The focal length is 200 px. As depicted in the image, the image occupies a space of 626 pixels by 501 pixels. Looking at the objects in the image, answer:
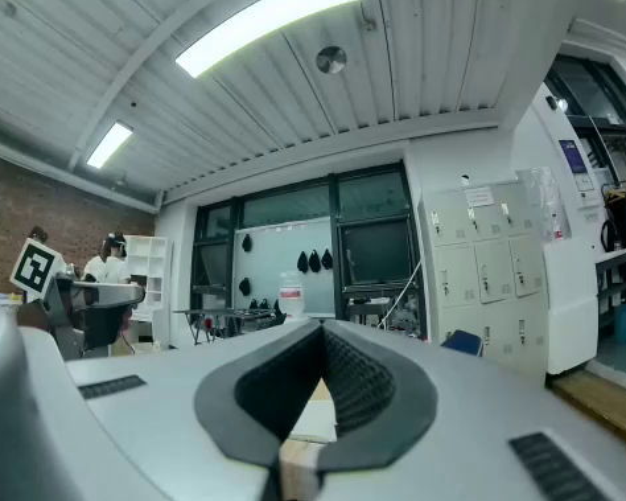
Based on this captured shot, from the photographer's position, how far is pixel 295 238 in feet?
8.973

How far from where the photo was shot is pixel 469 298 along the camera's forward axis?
1.200 meters

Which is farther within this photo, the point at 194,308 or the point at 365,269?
the point at 194,308

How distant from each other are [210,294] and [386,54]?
155.89 inches

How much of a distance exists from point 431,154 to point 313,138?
143.1 cm

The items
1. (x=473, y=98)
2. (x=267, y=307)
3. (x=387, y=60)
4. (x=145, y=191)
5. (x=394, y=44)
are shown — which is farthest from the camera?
(x=145, y=191)

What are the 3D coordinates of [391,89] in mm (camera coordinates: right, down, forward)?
(753, -1549, 1472)

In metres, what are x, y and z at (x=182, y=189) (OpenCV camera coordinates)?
(-2.458, -1.074, 3.291)

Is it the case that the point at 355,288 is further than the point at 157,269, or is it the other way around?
the point at 157,269

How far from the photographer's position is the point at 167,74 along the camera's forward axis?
1162 mm

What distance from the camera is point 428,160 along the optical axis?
1.828 m

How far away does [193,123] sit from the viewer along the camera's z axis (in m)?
1.854

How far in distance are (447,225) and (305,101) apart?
1.758 m

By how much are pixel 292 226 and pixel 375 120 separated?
1.743 m

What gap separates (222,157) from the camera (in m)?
2.598

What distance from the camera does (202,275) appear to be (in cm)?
339.2

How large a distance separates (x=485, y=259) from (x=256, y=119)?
2547 mm

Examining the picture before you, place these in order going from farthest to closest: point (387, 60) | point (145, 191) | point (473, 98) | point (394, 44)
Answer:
point (145, 191) → point (473, 98) → point (387, 60) → point (394, 44)

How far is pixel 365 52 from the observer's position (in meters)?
1.116

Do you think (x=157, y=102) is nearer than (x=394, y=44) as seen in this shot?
No

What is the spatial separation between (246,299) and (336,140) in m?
2.544

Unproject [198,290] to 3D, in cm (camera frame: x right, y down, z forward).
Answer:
(-203.2, 74.0, 334.3)

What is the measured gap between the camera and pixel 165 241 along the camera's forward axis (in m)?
3.147
